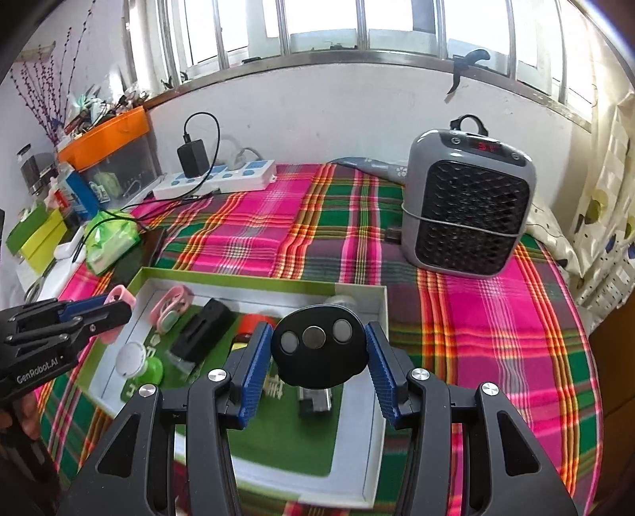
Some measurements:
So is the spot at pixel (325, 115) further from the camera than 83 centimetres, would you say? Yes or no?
no
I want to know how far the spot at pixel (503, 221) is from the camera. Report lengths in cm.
15.4 centimetres
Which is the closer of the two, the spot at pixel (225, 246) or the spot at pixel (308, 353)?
the spot at pixel (308, 353)
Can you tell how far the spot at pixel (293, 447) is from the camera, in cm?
12.6 centimetres
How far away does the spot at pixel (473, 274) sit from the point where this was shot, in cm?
19.4 centimetres
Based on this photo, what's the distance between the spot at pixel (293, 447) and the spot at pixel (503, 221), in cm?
23.0 centimetres
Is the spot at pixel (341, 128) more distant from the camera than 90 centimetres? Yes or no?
no
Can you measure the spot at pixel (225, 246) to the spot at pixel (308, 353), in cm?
20.0 centimetres
